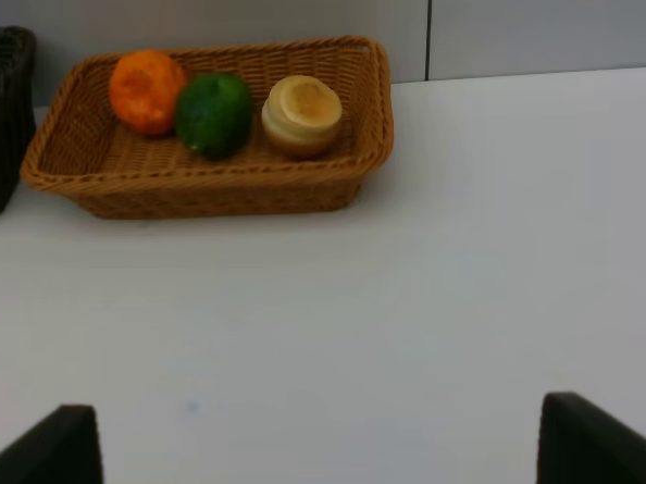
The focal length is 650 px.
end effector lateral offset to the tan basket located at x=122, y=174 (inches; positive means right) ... -5
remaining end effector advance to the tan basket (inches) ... 15
